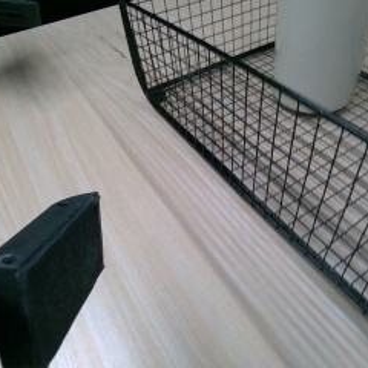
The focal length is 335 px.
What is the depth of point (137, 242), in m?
0.234
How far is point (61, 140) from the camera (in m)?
0.321
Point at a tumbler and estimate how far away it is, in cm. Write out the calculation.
Pixel: (322, 46)
Edge pixels: (274, 52), (364, 56)
Size in pixels = √((364 − 274)² + (56 − 52)²) = 90 px
Physical size ≈ 7.5 cm
Depth = focal length × physical size ÷ size in pixels = 335 × 7.5 ÷ 90 = 27.9 cm
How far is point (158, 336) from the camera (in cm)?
18.9
